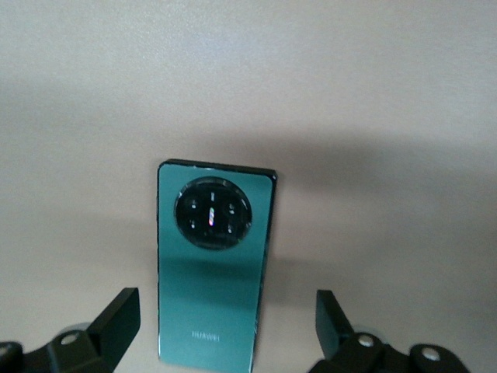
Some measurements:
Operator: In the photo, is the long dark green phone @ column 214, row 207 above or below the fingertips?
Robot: above
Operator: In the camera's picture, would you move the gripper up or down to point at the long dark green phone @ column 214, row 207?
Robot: up
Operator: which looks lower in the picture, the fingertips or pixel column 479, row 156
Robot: the fingertips
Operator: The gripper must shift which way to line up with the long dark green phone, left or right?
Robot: left
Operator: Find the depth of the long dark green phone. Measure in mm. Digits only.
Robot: 178
